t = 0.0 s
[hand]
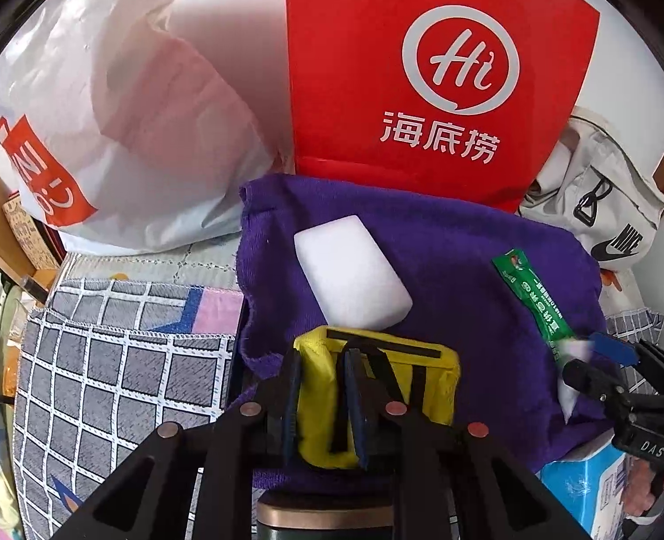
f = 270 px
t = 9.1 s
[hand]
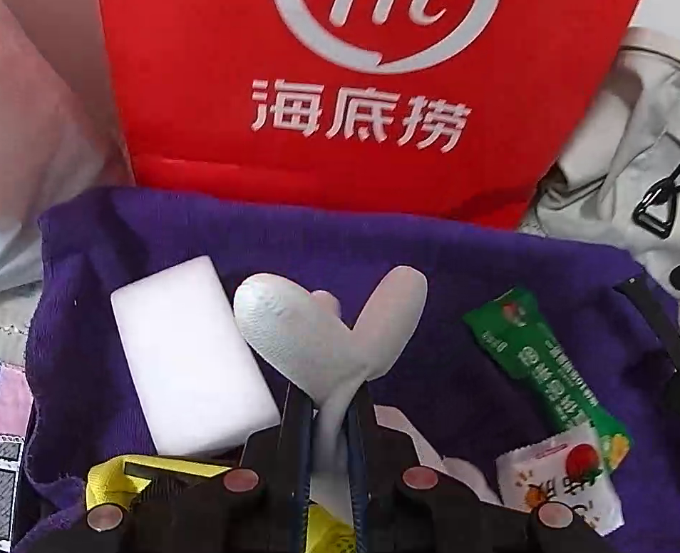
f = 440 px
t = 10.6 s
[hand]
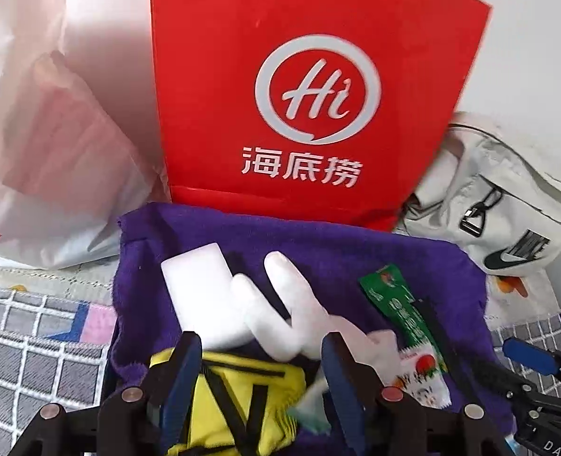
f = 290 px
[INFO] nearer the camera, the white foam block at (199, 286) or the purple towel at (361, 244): the white foam block
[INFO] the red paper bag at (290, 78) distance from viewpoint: 174 millimeters
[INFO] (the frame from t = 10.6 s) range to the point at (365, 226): 281 millimeters
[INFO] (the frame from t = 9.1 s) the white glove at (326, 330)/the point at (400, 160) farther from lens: the point at (400, 160)
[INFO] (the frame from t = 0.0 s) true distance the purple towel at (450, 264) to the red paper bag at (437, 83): 145 millimeters
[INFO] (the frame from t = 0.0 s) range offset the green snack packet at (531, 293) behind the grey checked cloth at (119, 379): 60 millimeters
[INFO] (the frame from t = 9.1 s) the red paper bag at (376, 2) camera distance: 138 millimeters
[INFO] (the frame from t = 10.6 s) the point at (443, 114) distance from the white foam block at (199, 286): 231 millimeters
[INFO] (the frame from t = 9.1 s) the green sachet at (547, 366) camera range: 220 millimeters
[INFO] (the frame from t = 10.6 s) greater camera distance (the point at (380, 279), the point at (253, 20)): the point at (380, 279)
